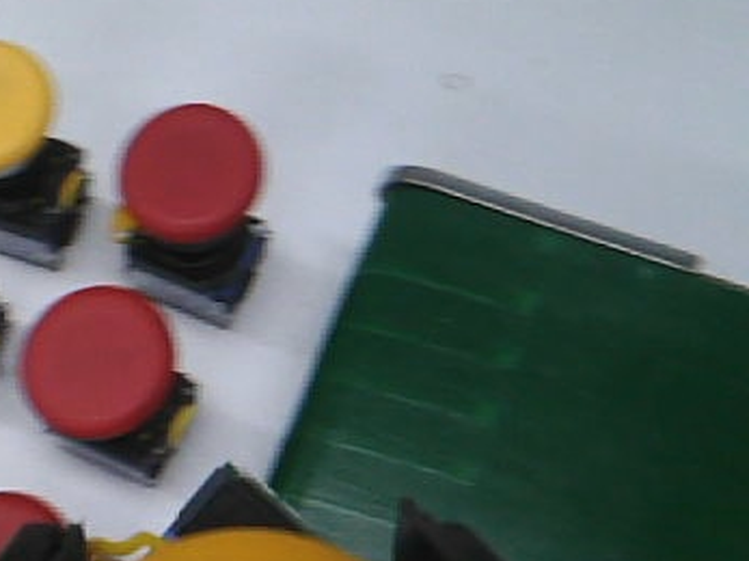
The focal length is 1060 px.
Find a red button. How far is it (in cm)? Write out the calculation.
Location: (193, 162)
Edge pixels: (191, 104), (191, 244)
Size in the image = 244 - 104 = 140 px
Real size ≈ 3.7 cm
Depth = focal length * real size / size in the image = 1060 * 3.7 / 140 = 28.0 cm
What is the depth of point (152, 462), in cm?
29.0
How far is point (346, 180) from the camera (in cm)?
34.6
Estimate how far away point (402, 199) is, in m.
0.27
